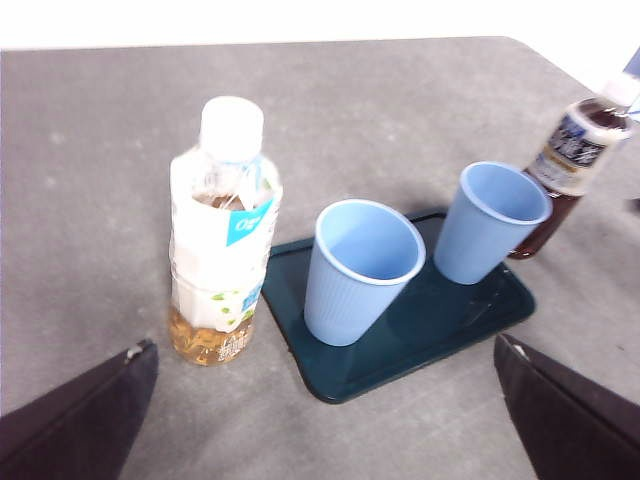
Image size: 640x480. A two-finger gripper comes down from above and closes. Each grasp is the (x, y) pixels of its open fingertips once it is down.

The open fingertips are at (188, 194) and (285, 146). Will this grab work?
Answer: Yes

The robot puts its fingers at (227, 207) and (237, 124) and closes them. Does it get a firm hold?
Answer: Yes

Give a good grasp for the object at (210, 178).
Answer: [[151, 152], [302, 173]]

